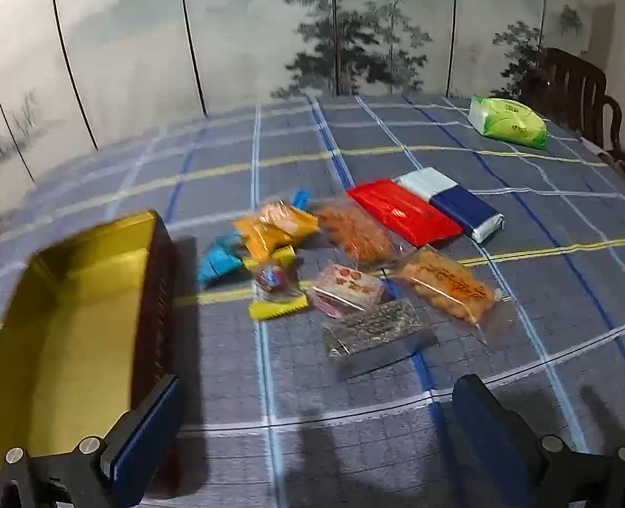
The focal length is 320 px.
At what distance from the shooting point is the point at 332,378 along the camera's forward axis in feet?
0.620

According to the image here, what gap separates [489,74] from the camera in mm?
1069

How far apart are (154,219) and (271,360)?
146 millimetres

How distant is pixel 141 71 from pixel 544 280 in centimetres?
126.6

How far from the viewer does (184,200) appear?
0.341 m

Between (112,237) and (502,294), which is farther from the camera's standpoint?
(112,237)

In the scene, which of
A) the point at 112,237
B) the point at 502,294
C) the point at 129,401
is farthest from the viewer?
the point at 112,237

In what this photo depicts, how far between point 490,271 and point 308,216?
0.167m

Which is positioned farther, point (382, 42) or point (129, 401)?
point (382, 42)

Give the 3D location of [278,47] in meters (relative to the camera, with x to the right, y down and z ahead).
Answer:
(-0.122, -0.719, 0.921)

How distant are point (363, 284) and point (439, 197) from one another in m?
0.155

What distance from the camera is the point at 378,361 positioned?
0.186 meters

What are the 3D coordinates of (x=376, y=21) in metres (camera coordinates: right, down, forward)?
(0.216, -0.837, 0.881)

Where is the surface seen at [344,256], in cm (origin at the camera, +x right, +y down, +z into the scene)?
(2.7, 0.2, 26.6)

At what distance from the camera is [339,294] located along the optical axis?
0.208 m

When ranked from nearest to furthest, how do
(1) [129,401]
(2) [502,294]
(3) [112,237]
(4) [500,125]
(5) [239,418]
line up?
(1) [129,401] → (5) [239,418] → (2) [502,294] → (3) [112,237] → (4) [500,125]

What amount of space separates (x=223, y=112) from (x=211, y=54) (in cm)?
56.7

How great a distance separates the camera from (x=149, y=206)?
0.338m

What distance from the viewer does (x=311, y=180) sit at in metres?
0.357

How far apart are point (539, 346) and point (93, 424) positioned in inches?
13.42

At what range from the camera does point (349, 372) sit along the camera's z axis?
188 mm

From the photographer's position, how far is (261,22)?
848 millimetres

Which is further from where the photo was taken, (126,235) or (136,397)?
(126,235)
